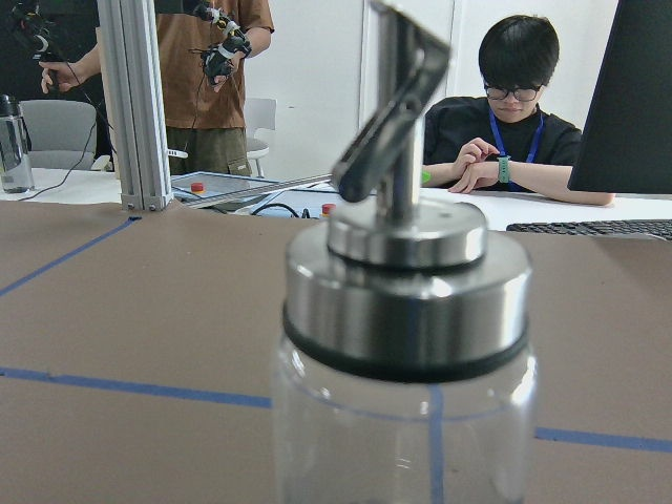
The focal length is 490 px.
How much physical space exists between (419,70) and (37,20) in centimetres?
162.4

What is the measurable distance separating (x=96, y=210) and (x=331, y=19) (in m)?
1.961

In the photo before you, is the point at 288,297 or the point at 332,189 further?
the point at 332,189

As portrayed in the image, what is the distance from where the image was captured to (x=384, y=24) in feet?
0.283

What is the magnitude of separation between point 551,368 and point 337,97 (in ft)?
7.409

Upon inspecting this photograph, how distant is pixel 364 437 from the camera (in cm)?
10.1

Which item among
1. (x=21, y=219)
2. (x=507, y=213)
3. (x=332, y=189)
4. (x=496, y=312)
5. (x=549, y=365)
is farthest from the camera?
(x=332, y=189)

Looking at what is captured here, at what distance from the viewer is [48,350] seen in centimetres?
36.2

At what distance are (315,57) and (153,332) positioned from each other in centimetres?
224.3

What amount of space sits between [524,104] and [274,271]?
3.589ft

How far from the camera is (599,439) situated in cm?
28.5

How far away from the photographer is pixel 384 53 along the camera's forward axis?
0.289ft

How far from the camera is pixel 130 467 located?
25.8cm

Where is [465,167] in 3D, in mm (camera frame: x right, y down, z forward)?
(331, -214, 1252)

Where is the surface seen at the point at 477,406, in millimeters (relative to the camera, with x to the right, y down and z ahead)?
(29, 32, 100)

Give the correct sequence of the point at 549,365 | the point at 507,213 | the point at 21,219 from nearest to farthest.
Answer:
the point at 549,365, the point at 21,219, the point at 507,213

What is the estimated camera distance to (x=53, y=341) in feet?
1.226

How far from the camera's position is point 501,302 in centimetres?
9.2

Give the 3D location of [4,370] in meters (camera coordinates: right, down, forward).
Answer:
(-0.232, 0.084, 0.337)

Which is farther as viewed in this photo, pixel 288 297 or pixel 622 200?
pixel 622 200

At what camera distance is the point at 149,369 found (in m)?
0.342

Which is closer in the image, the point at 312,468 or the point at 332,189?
the point at 312,468

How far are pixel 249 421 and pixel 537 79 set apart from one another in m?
1.276
